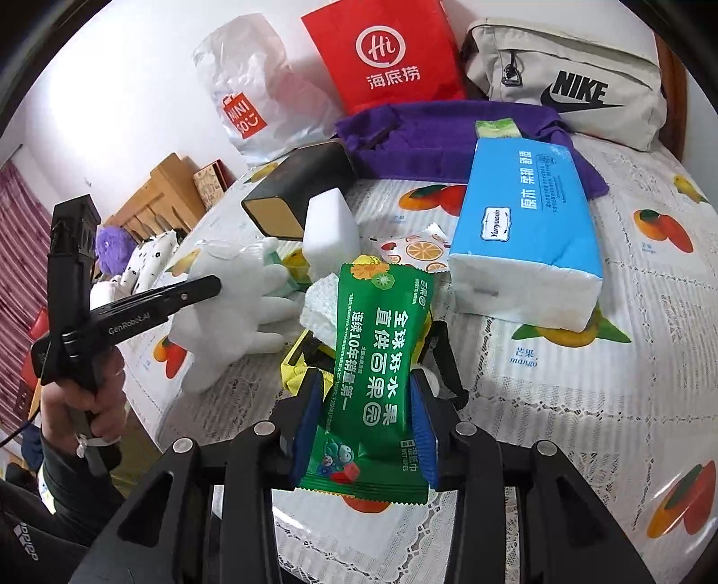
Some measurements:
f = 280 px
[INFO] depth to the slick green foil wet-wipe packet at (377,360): 0.121 m
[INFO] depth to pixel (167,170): 0.706 m
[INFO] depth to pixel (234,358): 0.201 m
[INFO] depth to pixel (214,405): 0.198 m
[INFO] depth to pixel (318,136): 0.456 m
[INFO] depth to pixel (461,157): 0.236 m
